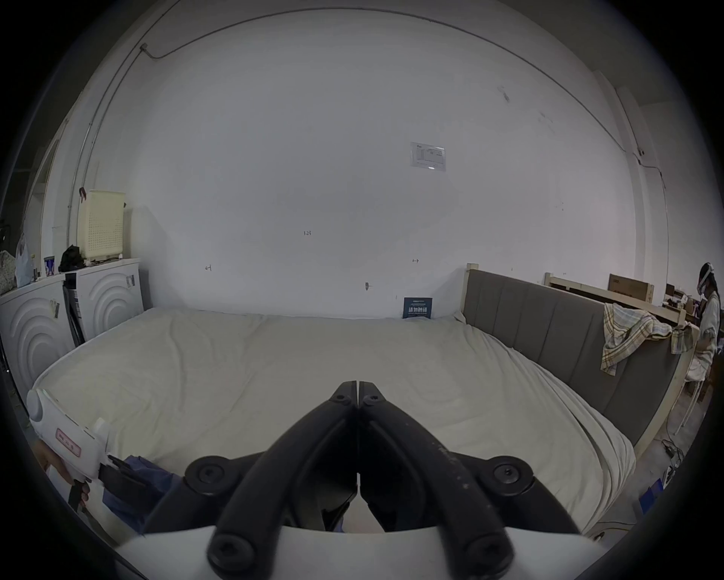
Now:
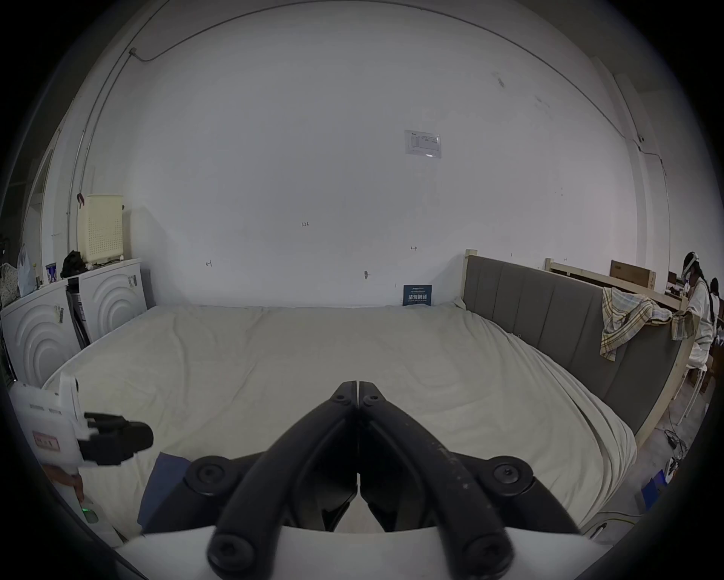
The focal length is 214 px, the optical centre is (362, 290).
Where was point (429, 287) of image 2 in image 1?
[429, 300]
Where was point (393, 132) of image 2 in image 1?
[398, 144]
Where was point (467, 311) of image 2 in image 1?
[467, 325]
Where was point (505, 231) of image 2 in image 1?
[506, 246]
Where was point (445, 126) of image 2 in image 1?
[449, 139]
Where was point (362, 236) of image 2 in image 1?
[364, 247]
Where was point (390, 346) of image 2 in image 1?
[391, 359]
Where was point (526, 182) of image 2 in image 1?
[527, 196]
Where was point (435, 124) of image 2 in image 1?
[440, 137]
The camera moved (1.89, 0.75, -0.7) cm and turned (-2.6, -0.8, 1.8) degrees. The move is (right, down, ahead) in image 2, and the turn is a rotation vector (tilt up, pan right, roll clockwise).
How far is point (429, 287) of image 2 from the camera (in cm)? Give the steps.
In image 1: (429, 300)
Lens distortion: small
Without the rotation = (429, 300) rotated by (2.6, 0.8, -1.8) degrees = (432, 288)
Parallax in x = 432 − 429 = 3 px, too small to triangulate
Depth ≈ 124.2 cm
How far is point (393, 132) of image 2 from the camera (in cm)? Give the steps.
In image 1: (398, 144)
Lens distortion: too large to triangulate
Depth ≈ 100.7 cm
